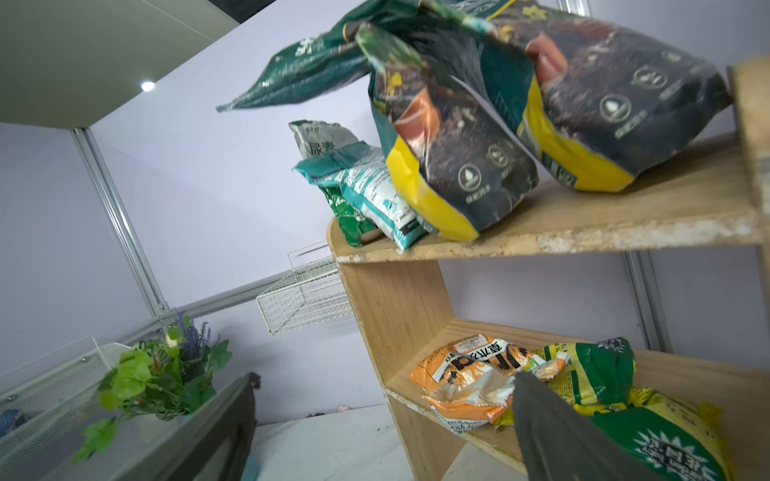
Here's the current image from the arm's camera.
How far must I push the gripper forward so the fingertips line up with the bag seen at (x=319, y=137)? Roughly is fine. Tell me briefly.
Around 37 cm forward.

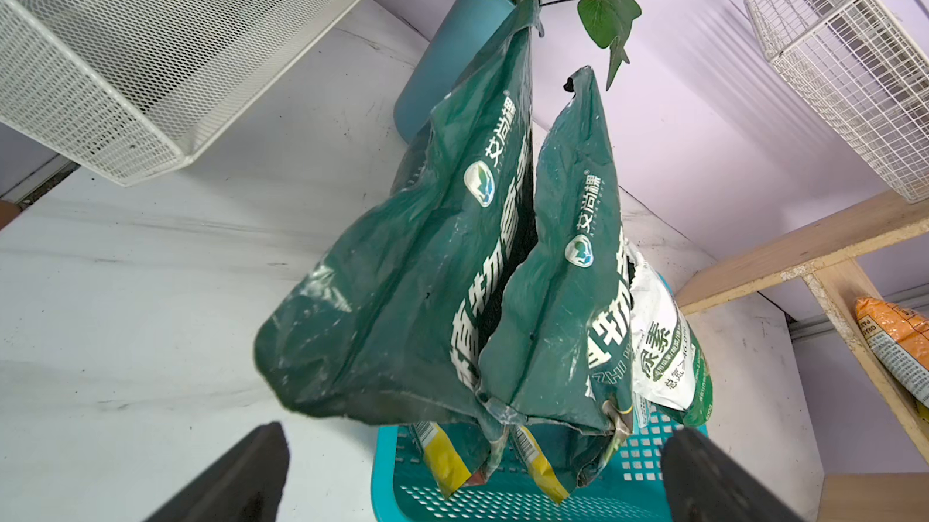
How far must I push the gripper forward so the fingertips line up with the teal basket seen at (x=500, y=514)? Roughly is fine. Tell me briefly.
Around 10 cm forward.

